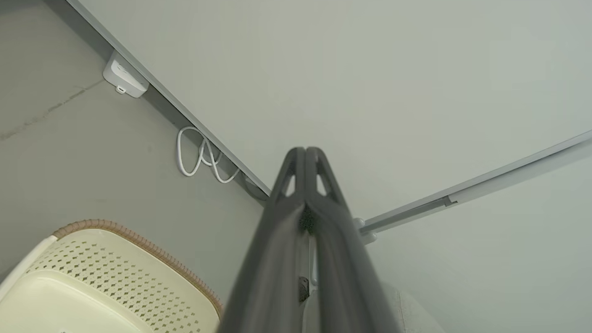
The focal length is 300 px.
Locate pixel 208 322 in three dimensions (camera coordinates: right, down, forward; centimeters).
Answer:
(-13.5, 24.2, 49.7)

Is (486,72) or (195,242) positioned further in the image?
(195,242)

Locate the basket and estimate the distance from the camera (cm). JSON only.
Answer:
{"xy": [91, 286], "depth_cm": 48.3}

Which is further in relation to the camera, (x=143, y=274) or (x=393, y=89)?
(x=393, y=89)

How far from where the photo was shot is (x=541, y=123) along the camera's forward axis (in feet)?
2.168

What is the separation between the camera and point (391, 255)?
1.022 m

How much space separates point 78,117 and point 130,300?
35.6cm

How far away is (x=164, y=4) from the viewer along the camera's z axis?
57.6cm

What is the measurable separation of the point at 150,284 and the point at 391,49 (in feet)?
1.980

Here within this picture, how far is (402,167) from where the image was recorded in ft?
2.569

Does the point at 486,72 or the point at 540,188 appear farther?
the point at 540,188

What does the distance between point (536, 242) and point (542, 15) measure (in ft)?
2.404

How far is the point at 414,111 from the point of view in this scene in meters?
0.675

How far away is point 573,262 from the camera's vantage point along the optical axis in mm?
973

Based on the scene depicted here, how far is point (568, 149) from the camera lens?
698mm

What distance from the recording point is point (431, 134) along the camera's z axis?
2.323 feet

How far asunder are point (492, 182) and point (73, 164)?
0.964 metres

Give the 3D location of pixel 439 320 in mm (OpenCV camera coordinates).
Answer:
(601, 643, 1270)
